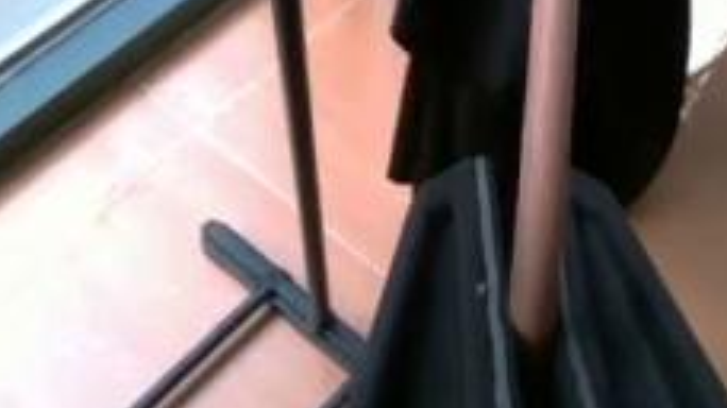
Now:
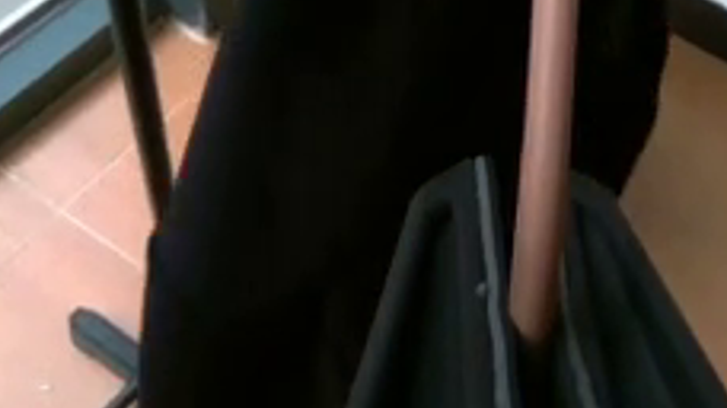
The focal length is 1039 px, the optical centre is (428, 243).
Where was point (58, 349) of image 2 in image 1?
[191, 257]
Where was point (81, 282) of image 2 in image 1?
[214, 196]
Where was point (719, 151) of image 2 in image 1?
out of view
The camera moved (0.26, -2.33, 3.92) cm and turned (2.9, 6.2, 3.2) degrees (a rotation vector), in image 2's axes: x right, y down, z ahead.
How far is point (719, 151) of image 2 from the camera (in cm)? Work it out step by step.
Match in image 1: out of view, so can't triangulate
Depth by eye: about 147.8 cm
